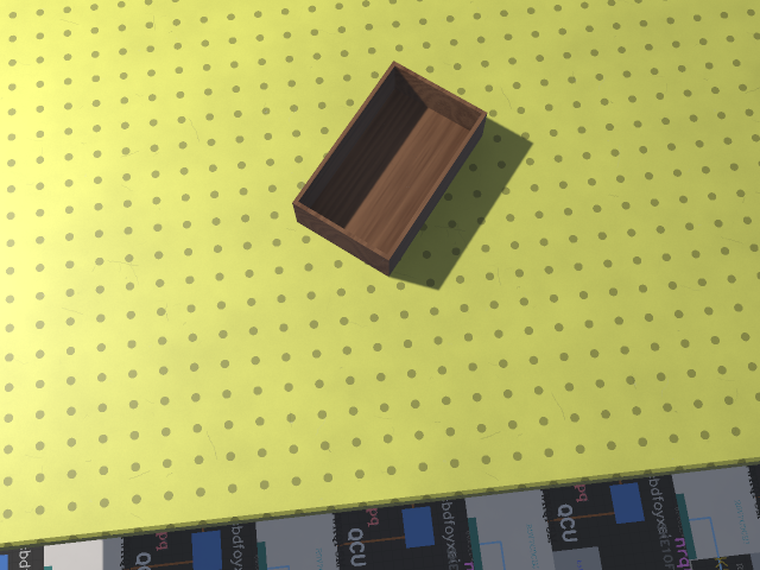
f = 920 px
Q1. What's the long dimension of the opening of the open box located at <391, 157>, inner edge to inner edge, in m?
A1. 0.098

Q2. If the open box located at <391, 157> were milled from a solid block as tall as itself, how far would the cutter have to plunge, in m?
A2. 0.026

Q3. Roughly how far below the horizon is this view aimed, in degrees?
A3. 73

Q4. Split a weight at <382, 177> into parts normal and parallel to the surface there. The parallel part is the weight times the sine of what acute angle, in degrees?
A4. 0

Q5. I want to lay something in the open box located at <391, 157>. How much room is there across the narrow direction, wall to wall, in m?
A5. 0.057

